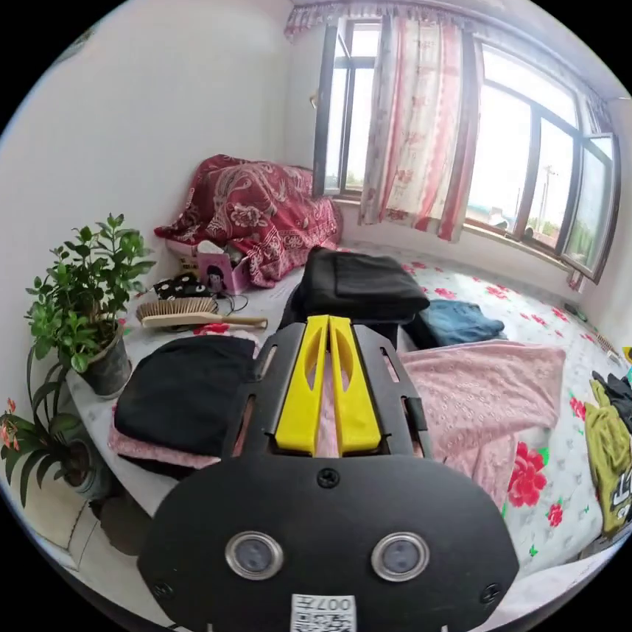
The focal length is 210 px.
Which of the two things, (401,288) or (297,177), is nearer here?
(401,288)

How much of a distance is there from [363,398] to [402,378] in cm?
2.0

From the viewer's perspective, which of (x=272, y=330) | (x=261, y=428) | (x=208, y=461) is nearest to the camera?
(x=261, y=428)

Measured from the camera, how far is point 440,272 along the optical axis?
1239 millimetres

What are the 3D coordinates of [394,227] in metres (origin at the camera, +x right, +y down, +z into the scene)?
(0.599, -0.685, 1.444)

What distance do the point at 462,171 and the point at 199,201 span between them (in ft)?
5.37

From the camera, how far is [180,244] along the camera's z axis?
0.82 metres

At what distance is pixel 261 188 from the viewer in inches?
32.54

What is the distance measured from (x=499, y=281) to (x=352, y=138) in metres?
1.72

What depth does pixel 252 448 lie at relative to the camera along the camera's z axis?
0.06 metres

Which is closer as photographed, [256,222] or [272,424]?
[272,424]

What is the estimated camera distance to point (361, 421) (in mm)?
65

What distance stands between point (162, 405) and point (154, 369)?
0.334 feet

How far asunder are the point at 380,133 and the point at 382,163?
0.23 metres

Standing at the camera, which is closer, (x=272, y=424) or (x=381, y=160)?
(x=272, y=424)

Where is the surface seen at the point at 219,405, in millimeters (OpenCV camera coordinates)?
(-142, 128, 267)

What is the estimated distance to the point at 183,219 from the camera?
2.860ft

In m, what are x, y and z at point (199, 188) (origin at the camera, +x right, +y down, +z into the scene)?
(-0.617, -0.652, 0.863)

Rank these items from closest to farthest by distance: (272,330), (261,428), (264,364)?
(261,428), (264,364), (272,330)

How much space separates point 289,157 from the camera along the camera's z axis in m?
1.51

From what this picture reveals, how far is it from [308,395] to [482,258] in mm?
1836

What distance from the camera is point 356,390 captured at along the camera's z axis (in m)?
0.08

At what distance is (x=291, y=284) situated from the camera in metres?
0.99
